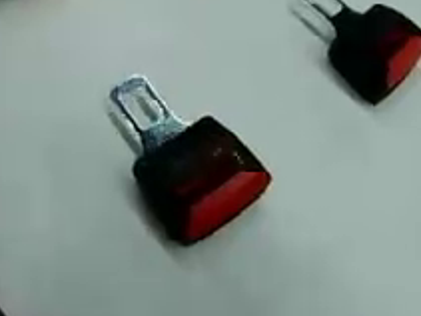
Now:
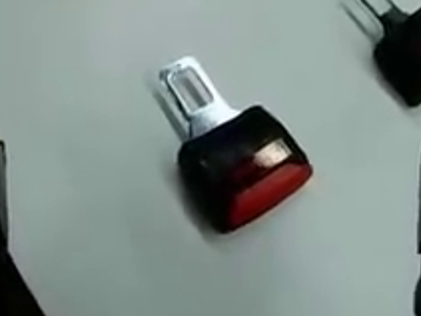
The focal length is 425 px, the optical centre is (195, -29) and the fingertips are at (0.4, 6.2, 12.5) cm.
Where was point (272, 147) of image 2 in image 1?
[225, 156]
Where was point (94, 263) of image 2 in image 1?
[62, 281]
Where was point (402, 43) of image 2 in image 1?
[356, 42]
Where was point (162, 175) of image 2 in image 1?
[121, 191]
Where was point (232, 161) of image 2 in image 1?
[187, 173]
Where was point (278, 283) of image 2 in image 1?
[246, 292]
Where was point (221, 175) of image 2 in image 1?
[177, 187]
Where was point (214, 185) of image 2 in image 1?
[171, 198]
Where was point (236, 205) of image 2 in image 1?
[193, 216]
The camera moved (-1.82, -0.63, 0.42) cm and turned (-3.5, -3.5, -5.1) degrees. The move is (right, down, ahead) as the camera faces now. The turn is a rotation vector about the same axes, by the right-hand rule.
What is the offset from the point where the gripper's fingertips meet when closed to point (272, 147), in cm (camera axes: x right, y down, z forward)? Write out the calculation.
Match in image 1: (225, 156)
Lens distortion: too large to triangulate
Estimated depth ~ 18.2 cm
Right of the camera ~ 3.6 cm
Down from the camera ~ 8.1 cm
Offset = (right, down, depth) - fingertips = (3.6, 8.1, 18.2) - (0.4, 6.2, 12.5) = (3.2, 1.9, 5.7) cm
Would the fingertips close on that exact spot? no
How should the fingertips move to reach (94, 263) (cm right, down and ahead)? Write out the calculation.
Match in image 1: (62, 281)
Lens distortion: too large to triangulate
Estimated depth ~ 15.9 cm
Right of the camera ~ -4.6 cm
Down from the camera ~ 13.5 cm
Offset = (right, down, depth) - fingertips = (-4.6, 13.5, 15.9) - (0.4, 6.2, 12.5) = (-5.0, 7.3, 3.4) cm
Would the fingertips close on that exact spot? no
